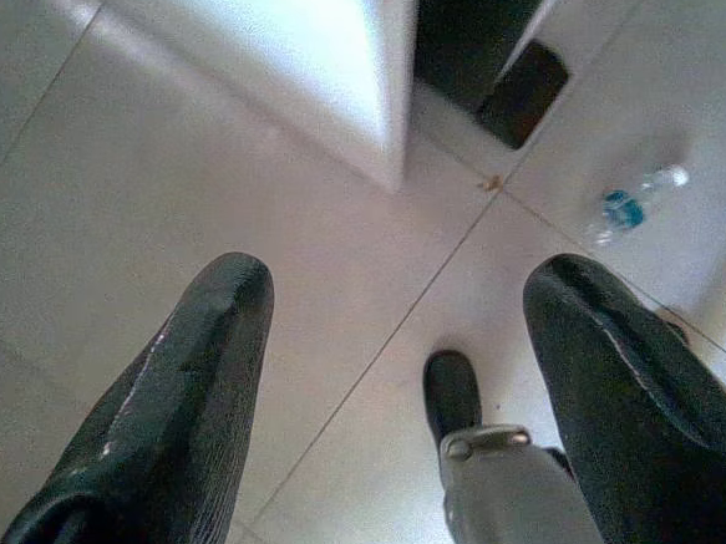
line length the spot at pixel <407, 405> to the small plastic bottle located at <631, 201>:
15 inches
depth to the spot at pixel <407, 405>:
26 inches
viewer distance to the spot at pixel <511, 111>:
24 inches
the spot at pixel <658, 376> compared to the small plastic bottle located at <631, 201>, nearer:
the spot at pixel <658, 376>
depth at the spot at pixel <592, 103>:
25 inches
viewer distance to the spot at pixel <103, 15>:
27 inches
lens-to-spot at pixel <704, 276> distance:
25 inches
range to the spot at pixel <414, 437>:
26 inches
